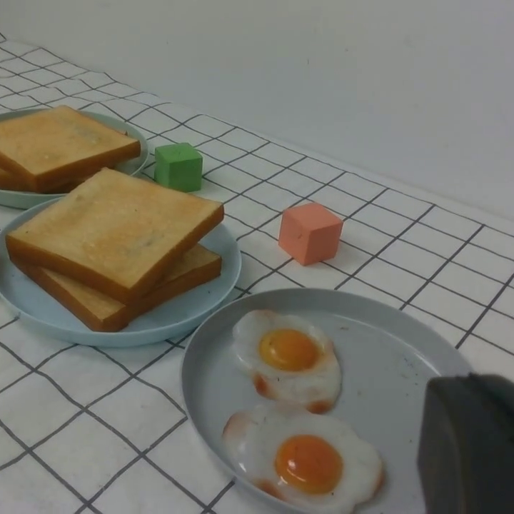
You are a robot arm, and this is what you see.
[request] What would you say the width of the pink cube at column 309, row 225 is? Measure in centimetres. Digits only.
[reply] 4.8
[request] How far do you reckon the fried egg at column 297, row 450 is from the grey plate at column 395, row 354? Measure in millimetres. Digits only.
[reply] 122
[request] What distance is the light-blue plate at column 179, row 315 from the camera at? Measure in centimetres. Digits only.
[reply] 46.1
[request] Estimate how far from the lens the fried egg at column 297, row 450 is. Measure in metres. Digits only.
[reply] 0.358
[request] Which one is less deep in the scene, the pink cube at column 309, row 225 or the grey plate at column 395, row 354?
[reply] grey plate
